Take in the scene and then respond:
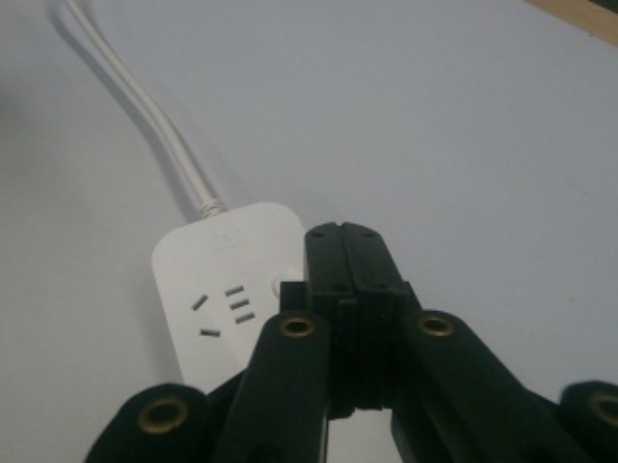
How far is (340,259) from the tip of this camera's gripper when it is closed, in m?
0.024

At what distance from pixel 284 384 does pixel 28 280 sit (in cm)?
19.5

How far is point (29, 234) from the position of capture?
0.213m

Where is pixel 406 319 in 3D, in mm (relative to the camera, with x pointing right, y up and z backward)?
(17, -15, -74)

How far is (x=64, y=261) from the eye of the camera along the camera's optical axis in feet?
0.677

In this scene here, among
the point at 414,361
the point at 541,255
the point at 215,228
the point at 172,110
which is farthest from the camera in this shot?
the point at 172,110

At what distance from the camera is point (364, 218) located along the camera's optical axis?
23.4cm

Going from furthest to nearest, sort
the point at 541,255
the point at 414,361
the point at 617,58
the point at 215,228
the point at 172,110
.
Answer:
the point at 617,58 > the point at 172,110 > the point at 541,255 > the point at 215,228 > the point at 414,361

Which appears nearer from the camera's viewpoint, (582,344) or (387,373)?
(387,373)

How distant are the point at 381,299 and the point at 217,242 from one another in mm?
119

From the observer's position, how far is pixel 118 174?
0.240 metres

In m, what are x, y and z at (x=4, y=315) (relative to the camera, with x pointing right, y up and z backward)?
(-0.142, -0.039, -0.189)

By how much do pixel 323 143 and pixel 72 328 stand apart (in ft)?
0.568

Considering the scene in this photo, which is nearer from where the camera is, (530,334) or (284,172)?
(530,334)

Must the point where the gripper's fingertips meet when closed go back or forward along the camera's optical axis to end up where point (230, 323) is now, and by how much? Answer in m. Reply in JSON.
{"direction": "forward", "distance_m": 0.050}

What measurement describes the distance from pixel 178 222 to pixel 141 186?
0.035m

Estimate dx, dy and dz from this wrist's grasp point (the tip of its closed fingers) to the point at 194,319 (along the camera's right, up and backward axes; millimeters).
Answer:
(-49, -26, -50)

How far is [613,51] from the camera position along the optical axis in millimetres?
336

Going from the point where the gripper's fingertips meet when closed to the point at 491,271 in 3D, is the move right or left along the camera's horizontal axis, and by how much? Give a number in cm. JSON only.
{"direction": "right", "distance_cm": 9.0}

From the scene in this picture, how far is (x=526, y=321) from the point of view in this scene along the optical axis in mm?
206

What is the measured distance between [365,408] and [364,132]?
219 mm

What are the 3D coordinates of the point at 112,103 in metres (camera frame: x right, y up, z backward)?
(-0.131, 0.086, -0.274)

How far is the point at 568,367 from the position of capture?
0.194m

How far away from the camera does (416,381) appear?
65 mm

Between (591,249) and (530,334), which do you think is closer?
(530,334)

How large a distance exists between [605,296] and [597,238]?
0.036 meters

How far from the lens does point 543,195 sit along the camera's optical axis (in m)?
0.251
